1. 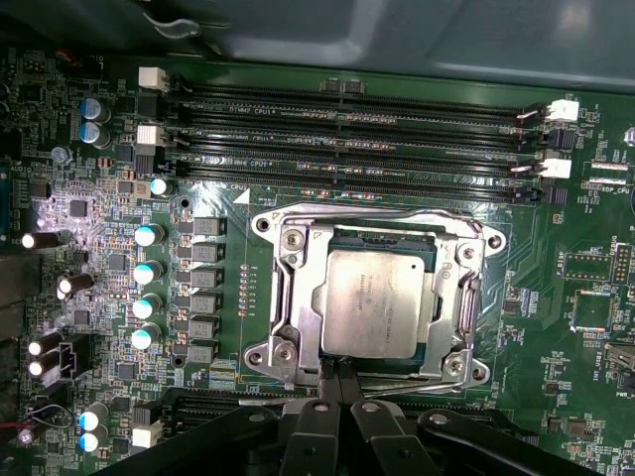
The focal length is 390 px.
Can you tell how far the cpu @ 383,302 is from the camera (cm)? 15.6
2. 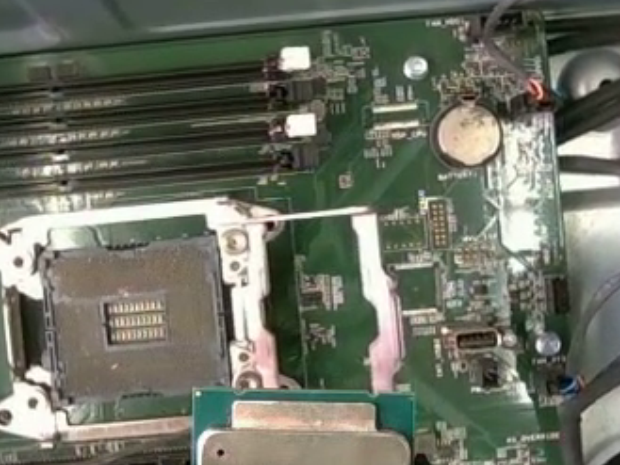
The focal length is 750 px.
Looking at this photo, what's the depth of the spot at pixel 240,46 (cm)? 24.3
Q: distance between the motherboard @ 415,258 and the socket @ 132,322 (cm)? 9.5
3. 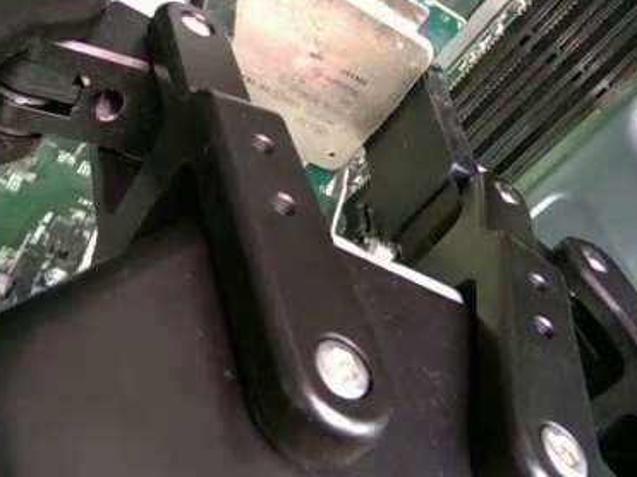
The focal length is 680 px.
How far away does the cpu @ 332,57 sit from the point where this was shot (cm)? 14.5
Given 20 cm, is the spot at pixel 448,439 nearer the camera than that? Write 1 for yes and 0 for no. 1
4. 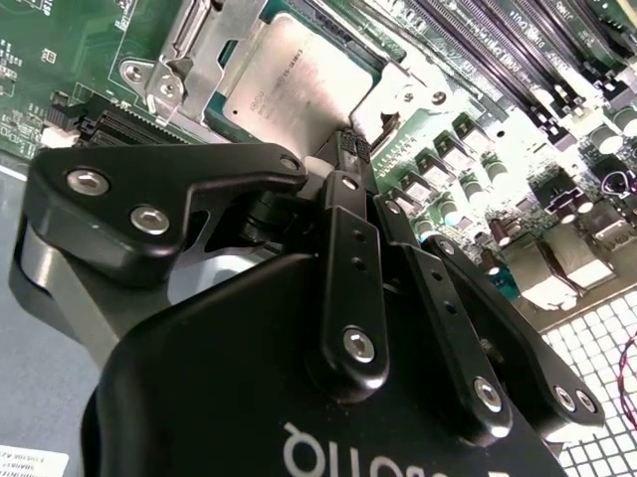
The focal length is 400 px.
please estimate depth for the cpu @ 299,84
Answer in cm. 13.5
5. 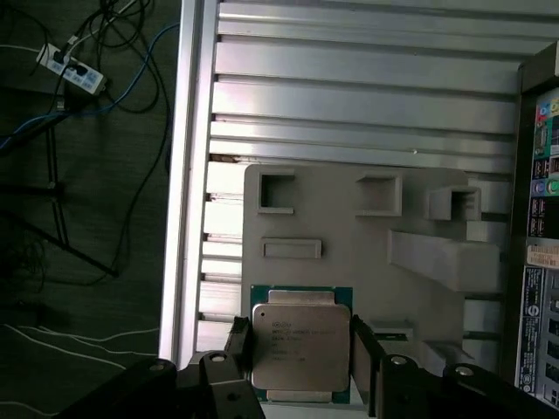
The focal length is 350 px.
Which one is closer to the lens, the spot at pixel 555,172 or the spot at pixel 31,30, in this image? spot at pixel 555,172
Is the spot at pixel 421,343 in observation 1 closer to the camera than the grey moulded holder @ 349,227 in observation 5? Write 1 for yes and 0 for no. 1
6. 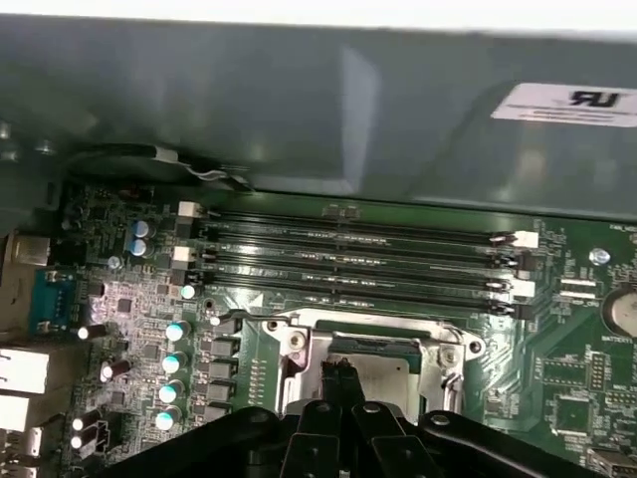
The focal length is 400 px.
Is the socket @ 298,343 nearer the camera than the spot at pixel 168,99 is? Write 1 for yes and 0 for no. 0
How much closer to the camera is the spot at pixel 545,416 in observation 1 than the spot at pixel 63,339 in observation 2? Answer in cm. 7.2
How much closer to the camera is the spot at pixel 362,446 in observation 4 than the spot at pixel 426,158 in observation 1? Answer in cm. 9.5
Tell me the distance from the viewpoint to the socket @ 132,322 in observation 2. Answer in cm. 24.2
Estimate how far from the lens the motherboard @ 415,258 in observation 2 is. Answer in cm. 25.0
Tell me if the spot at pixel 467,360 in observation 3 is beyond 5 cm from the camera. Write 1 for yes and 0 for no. 1
